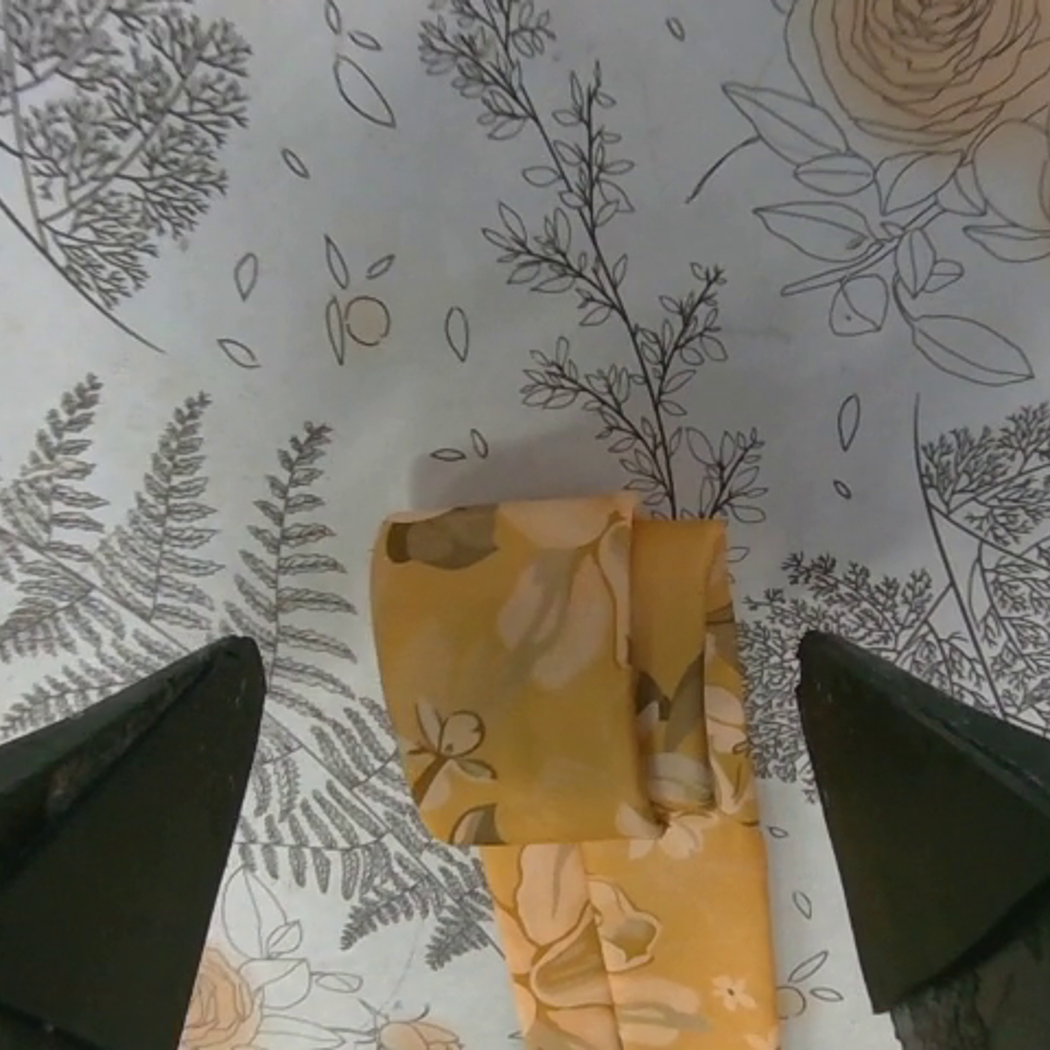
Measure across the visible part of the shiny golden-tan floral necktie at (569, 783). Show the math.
True size ≈ 5.3 cm
Edge pixels: (416, 803), (748, 760)
Size in pixels = √((748 − 416)² + (803 − 760)²) = 335 px
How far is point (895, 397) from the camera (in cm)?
14.7
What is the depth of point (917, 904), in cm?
10.3
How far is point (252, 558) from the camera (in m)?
0.163
